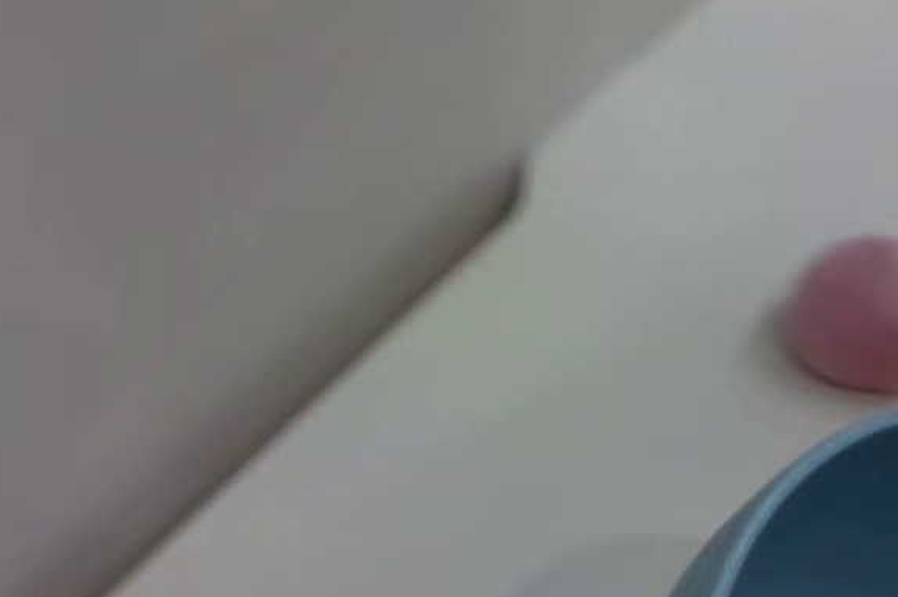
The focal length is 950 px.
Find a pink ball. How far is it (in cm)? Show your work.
Position in the image: (844, 317)
Edge pixels: (838, 244), (838, 386)
Size in pixels = 386 - 244 = 142 px
Real size ≈ 5.6 cm
Depth = focal length × real size / size in pixels = 950 × 5.6 / 142 = 37.5 cm
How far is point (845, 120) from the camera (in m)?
0.484
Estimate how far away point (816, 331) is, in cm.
36.9
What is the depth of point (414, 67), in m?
0.419
